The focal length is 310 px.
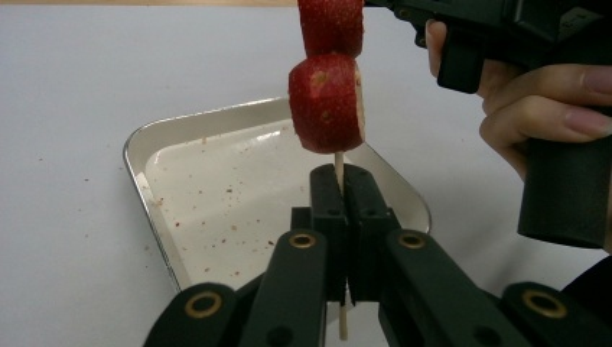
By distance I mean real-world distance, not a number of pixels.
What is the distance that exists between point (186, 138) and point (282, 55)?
175 mm

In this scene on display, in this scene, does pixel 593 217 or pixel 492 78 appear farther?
pixel 492 78

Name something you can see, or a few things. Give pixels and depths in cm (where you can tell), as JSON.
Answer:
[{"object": "skewer", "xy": [337, 168]}, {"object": "metal tray", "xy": [143, 145], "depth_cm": 19.4}]

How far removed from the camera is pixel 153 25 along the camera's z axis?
33.2cm

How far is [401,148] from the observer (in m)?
0.269

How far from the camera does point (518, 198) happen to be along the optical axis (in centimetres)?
25.0

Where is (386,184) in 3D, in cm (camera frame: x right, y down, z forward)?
(5.5, 0.7, 21.7)

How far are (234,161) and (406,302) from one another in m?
0.169

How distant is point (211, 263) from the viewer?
0.158 metres

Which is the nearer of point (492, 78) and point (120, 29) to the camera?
point (492, 78)

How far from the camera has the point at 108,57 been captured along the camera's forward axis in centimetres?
27.4

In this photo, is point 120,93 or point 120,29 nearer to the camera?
point 120,93

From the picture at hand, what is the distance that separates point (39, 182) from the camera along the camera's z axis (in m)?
0.174

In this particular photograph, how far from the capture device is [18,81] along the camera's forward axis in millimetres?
229

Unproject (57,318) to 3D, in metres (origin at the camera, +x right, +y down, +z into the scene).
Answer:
(-0.105, 0.061, 0.130)

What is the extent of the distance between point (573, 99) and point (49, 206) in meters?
0.246

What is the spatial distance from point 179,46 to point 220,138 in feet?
0.483

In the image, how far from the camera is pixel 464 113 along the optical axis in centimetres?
33.7
